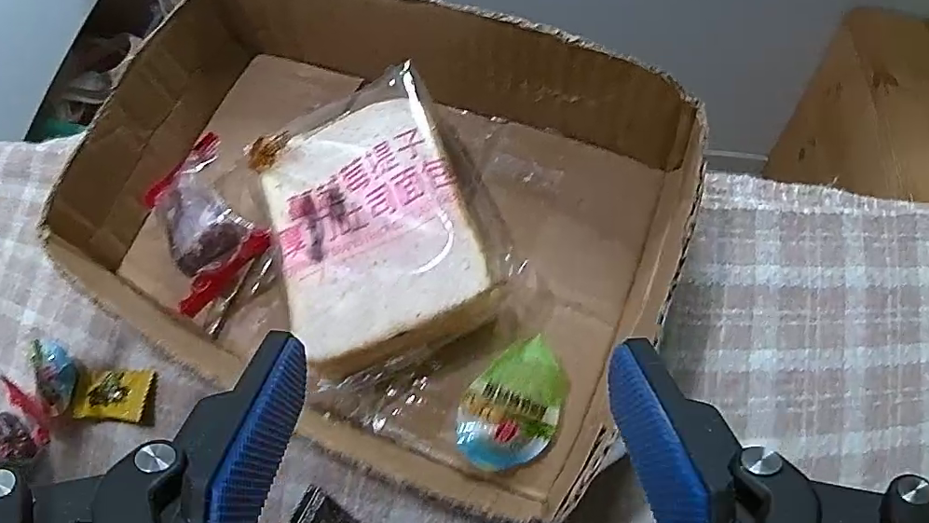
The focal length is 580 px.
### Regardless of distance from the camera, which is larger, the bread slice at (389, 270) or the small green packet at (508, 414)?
bread slice

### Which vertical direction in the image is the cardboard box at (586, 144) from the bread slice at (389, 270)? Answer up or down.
up

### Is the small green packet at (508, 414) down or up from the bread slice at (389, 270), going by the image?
down

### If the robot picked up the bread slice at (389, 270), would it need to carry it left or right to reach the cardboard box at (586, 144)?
right

